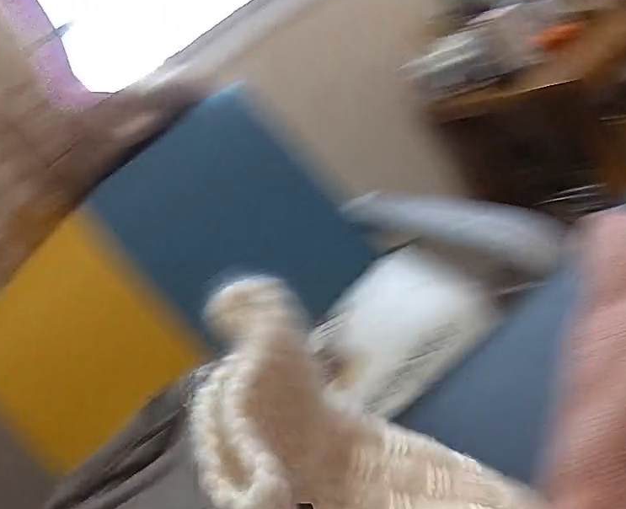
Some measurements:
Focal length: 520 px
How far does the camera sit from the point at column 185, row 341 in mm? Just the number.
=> 887
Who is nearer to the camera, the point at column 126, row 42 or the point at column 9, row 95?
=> point at column 9, row 95
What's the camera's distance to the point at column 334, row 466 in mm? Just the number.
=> 146
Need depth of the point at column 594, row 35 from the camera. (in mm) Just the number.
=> 875
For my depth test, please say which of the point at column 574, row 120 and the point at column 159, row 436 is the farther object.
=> point at column 574, row 120
